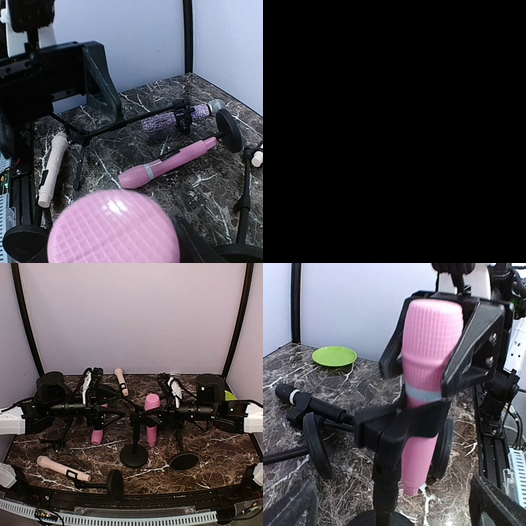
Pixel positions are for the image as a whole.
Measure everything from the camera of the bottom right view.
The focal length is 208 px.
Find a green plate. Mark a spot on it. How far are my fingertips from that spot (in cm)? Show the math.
Where the fingertips would meet: at (393, 491), depth ~ 9.2 cm
Green plate: at (334, 355), depth ~ 70.3 cm
Ahead = object depth - fingertip depth = 70.3 - 9.2 = 61.1 cm
Right of the fingertips ~ -19.0 cm
Down from the fingertips ~ -14.4 cm
Distance = sqrt(ahead**2 + right**2 + down**2) = sqrt(61.1**2 + (-19.0)**2 + (-14.4)**2) = 65.6 cm
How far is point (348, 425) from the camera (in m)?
0.40
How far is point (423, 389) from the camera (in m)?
0.13
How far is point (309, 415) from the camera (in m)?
0.30
